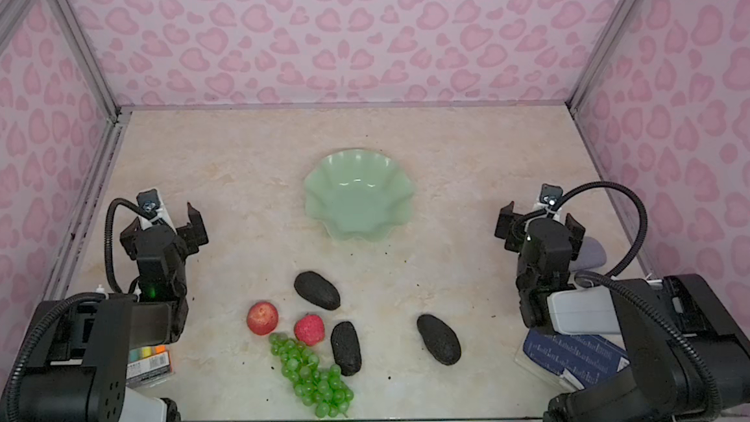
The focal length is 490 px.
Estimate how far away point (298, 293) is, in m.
0.90
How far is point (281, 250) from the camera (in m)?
0.98
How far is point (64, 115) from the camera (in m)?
1.08
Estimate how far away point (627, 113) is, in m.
1.08
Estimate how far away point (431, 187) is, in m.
1.07
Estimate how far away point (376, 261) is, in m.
0.96
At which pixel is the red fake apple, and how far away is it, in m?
(262, 317), 0.846 m
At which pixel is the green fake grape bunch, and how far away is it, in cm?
(324, 390), 76.0 cm
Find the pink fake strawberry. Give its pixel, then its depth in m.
(309, 330), 0.830 m
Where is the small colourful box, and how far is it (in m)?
(150, 362), 0.829 m
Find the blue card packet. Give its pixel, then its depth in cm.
(579, 359), 82.1 cm
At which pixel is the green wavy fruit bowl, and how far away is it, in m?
(355, 193), 1.055 m
